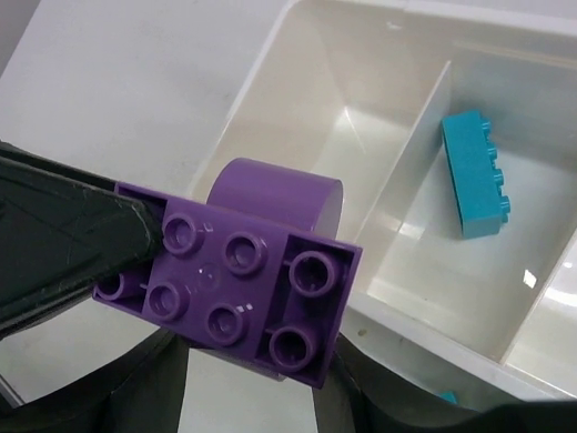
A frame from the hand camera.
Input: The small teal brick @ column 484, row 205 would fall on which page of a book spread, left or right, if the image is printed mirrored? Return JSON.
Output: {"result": "left"}
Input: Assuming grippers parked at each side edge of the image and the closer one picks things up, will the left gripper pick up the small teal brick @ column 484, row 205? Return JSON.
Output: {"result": "no"}
